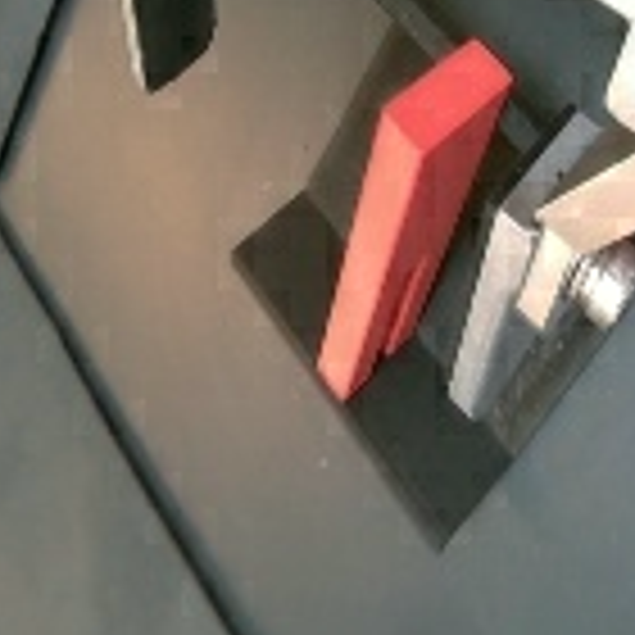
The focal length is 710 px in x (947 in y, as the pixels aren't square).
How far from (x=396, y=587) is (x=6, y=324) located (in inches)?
9.55

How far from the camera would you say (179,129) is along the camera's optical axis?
346 millimetres

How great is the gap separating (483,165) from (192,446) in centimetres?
17.8

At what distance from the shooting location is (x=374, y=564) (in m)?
0.309

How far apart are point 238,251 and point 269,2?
0.090m

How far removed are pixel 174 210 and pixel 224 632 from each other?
157 millimetres

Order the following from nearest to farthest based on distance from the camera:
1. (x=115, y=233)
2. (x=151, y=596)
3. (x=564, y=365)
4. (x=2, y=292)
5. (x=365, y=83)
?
1. (x=564, y=365)
2. (x=365, y=83)
3. (x=151, y=596)
4. (x=115, y=233)
5. (x=2, y=292)

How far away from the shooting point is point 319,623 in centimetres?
32.5

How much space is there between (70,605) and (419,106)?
25.7cm

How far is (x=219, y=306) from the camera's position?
34.1cm

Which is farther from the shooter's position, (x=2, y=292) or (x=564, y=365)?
(x=2, y=292)

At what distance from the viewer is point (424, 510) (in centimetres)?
25.7

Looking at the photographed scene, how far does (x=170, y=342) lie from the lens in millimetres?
359

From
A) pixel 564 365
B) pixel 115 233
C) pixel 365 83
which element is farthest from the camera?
pixel 115 233

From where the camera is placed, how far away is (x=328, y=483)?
1.041ft

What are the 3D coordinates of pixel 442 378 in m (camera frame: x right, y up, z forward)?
(0.048, -0.018, 0.278)

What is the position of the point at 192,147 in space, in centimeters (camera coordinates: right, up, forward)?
(-6.1, 6.2, 34.3)

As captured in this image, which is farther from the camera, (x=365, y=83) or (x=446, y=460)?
(x=365, y=83)

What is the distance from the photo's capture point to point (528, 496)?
0.274 metres

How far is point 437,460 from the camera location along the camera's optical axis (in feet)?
0.868

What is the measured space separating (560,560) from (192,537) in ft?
0.591

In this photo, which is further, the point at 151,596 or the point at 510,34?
the point at 151,596

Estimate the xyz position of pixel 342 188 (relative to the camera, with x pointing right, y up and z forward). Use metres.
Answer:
(0.010, 0.040, 0.296)
